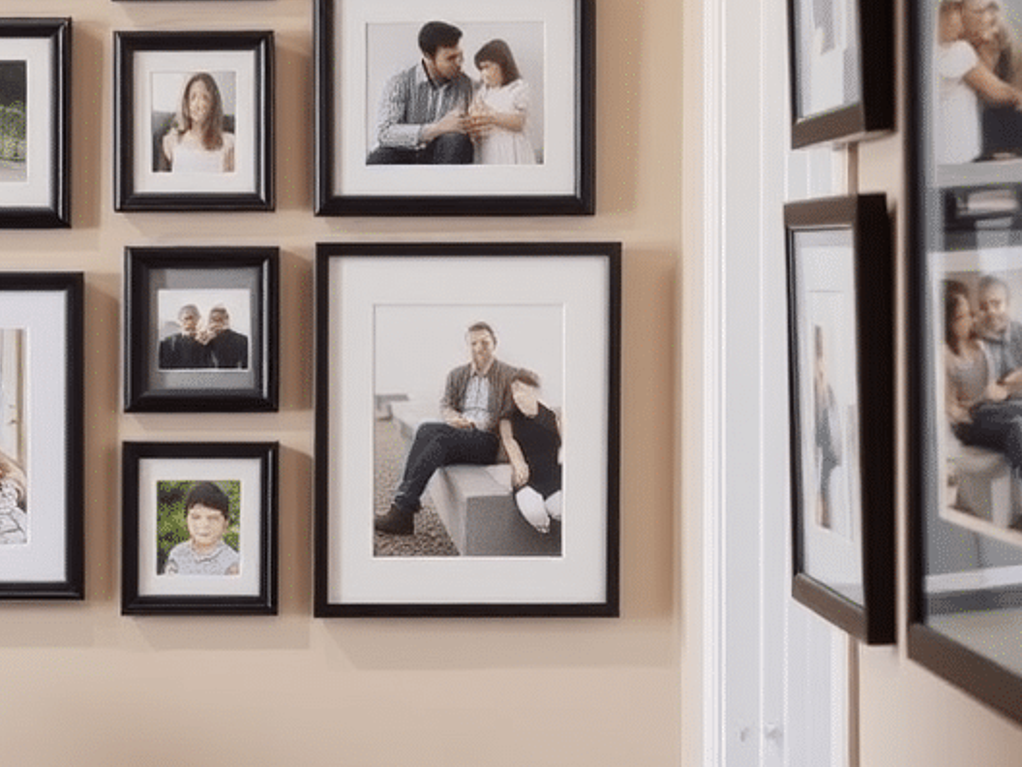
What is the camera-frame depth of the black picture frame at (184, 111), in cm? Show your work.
Edges: (193, 31), (193, 210)
Physical size across the view ≈ 24.3 cm
Size in the image = 210 - 31 = 179 px
Focal length ≈ 2560 px
Distance from the camera = focal length × physical size / size in the image = 2560 × 24.3 / 179 = 347.5 cm
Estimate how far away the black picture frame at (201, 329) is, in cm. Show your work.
Edges: (201, 246), (201, 411)
Physical size across the view ≈ 22.5 cm
Size in the image = 411 - 246 = 165 px
Distance from the camera = focal length × physical size / size in the image = 2560 × 22.5 / 165 = 349.1 cm
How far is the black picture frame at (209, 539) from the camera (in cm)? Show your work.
Edges: (198, 445), (198, 614)
Physical size across the view ≈ 23.2 cm
Size in the image = 614 - 445 = 169 px
Distance from the camera = focal length × physical size / size in the image = 2560 × 23.2 / 169 = 351.4 cm
